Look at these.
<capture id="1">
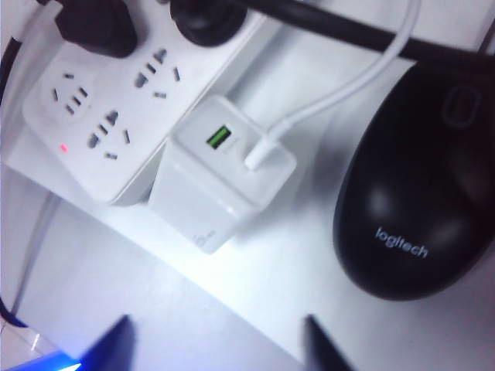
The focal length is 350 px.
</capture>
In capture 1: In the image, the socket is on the left.
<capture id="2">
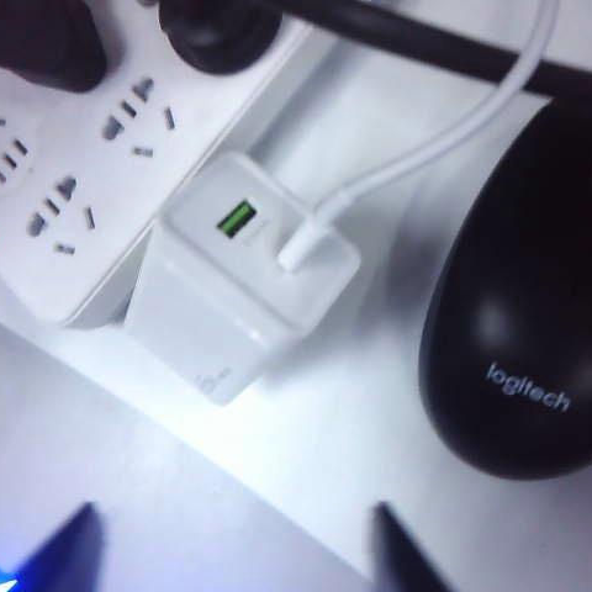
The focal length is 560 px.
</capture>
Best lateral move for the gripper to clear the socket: right.
